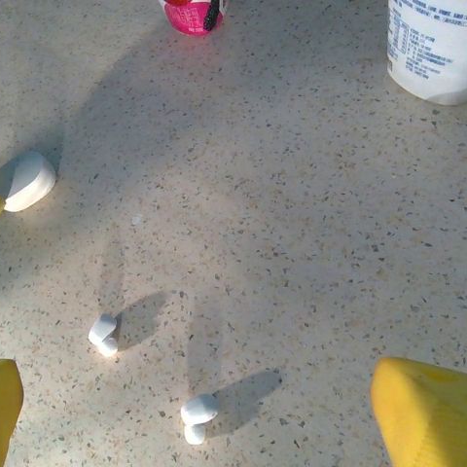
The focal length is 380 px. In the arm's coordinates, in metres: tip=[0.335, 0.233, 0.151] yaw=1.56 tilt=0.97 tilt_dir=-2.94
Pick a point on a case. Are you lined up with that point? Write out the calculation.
Case: at (25, 179)
Where the gripper would land if lowered straight down: (268, 408)
Gap right in the picture ≈ -0.179 m
Gap up in the picture ≈ 0.177 m
Picture right, in the arm's axes = (cos(yaw), sin(yaw)) = (cos(1.56), sin(1.56)) = (0.011, 1.000)
Picture up, in the arm's axes = (-sin(yaw), cos(yaw)) = (-1.000, 0.011)
Move = gap right × picture right + gap up × picture up = -0.179 × (0.011, 1.000) + 0.177 × (-1.000, 0.011) = (-0.179, -0.177) m
Goal = tip + move = (0.335, 0.233) + (-0.179, -0.177) = (0.156, 0.056) m
Distance to move = √((-0.179)² + (-0.177)²) = 0.252 m
Lined up (within 0.02 m)? 0.252 ≥ 0.02, so no
